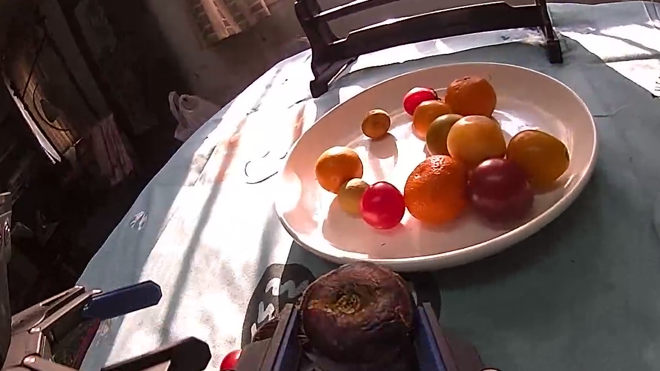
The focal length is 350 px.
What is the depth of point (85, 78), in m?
1.395
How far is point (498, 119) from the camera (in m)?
0.277
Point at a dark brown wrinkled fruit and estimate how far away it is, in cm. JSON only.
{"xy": [358, 319], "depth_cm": 10.8}
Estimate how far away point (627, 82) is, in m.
0.245
